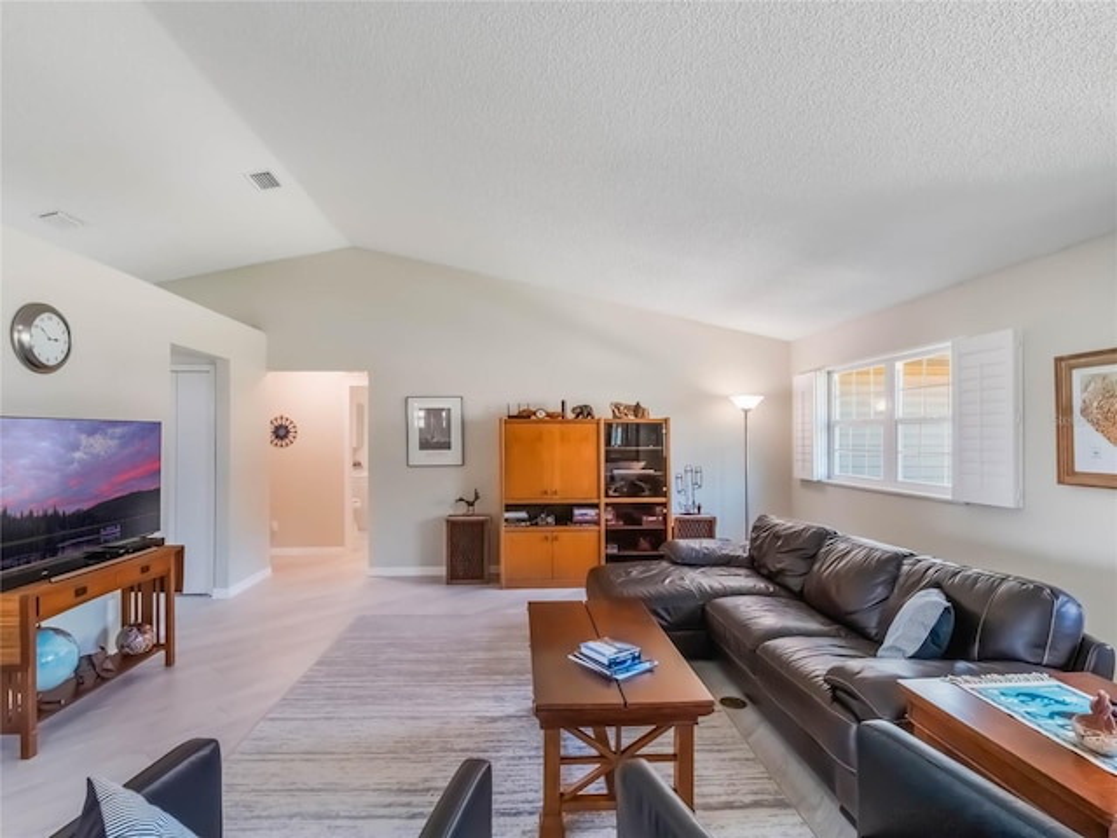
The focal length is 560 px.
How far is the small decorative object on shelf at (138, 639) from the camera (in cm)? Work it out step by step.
Opposite edges: (116, 640), (156, 640)
True span ≈ 22.3 cm
Apparent span = 156 − 116 = 40 px
Distance from the camera = focal length × true span / apparent span = 560 × 22.3 / 40 = 312.2 cm
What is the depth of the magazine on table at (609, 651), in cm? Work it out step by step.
Opposite edges: (579, 645), (641, 660)
True span ≈ 24.8 cm
Apparent span = √((641 − 579)² + (660 − 645)²) = 64 px
Distance from the camera = focal length × true span / apparent span = 560 × 24.8 / 64 = 217.0 cm
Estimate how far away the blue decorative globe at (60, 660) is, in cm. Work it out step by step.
Opposite edges: (53, 626), (53, 689)
True span ≈ 30.3 cm
Apparent span = 689 − 626 = 63 px
Distance from the camera = focal length × true span / apparent span = 560 × 30.3 / 63 = 269.3 cm
